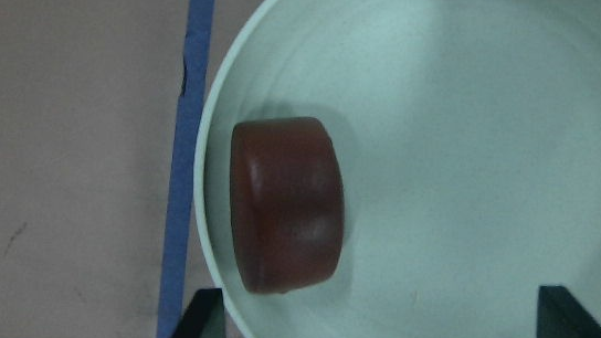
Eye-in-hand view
| lateral correction for the plate at (x=485, y=55) | right |
